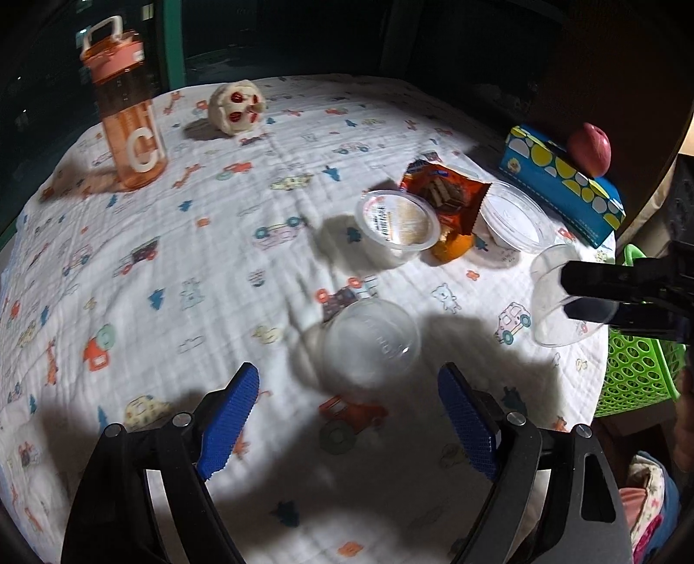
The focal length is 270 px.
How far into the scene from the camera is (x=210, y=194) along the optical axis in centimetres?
24.4

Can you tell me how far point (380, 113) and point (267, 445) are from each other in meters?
0.53

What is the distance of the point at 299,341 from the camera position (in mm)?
171

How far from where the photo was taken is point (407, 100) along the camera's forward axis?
1.657ft

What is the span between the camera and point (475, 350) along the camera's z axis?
181 mm

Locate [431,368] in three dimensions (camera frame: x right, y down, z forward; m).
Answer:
(0.058, 0.050, 0.170)

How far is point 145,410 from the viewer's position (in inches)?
5.09

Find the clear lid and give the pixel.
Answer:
(370,342)

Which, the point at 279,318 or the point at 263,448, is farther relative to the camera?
the point at 279,318

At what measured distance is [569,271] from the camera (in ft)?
0.34

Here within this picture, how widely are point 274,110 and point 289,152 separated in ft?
0.60

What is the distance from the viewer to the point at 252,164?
0.911 ft

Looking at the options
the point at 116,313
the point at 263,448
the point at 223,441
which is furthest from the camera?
the point at 116,313

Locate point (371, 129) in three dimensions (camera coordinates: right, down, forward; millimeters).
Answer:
(41, -263, 365)

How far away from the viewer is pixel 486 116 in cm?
52.1

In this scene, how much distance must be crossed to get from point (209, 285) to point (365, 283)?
0.12 metres

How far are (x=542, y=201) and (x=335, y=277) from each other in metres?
0.37

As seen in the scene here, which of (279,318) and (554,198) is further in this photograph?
(554,198)
